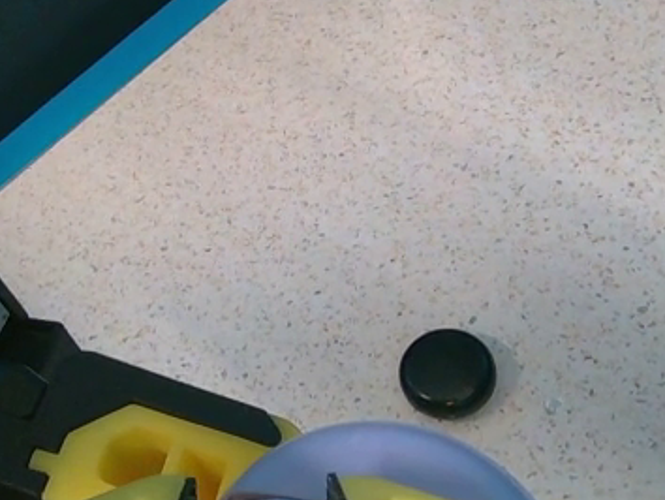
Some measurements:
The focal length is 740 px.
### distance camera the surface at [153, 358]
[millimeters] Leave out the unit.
461

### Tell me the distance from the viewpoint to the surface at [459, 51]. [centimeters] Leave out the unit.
55.3

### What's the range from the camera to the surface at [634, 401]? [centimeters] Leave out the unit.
37.3

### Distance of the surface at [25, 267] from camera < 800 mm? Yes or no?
yes

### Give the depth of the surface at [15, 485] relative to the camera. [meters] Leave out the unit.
0.107

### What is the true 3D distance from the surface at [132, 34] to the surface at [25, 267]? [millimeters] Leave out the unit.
284

